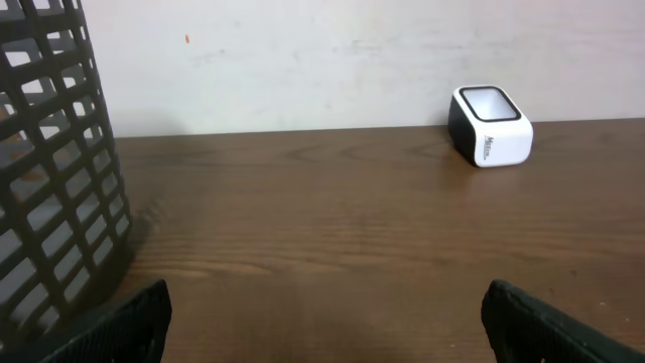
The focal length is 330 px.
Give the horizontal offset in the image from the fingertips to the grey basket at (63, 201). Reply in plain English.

The lateral offset of the grey basket at (63, 201) from the gripper fingertips is 18.1 cm left.

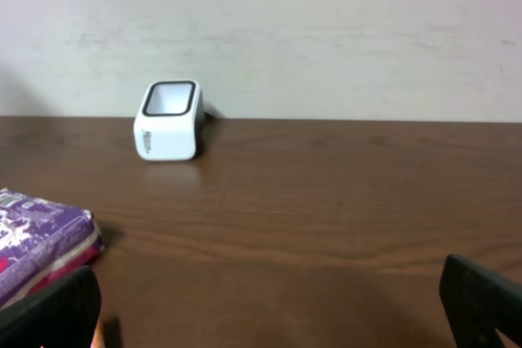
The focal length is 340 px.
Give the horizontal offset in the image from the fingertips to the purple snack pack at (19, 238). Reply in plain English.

The lateral offset of the purple snack pack at (19, 238) from the gripper fingertips is 20.3 cm left.

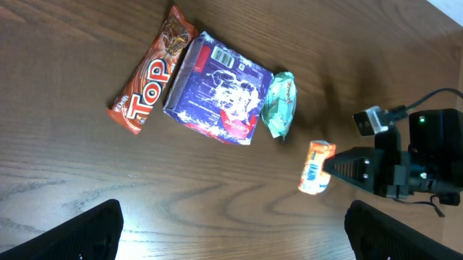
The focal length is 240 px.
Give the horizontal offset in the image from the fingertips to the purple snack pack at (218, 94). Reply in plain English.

The lateral offset of the purple snack pack at (218, 94) from the gripper fingertips is 2.1 cm left.

